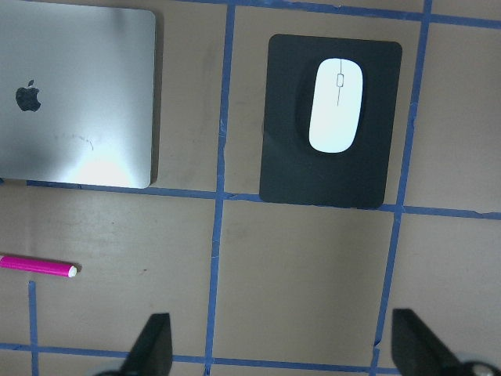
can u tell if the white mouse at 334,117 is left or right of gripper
Right, as far as I can tell.
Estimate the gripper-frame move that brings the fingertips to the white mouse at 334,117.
Move the gripper 8.7 centimetres to the right, 11.7 centimetres up and 29.3 centimetres forward.
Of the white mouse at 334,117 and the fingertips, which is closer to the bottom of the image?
The fingertips are closer to the bottom edge than the white mouse at 334,117.
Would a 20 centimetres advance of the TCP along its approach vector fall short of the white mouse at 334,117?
yes
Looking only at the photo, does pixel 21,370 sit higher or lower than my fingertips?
In the photo, pixel 21,370 appears lower than the fingertips.
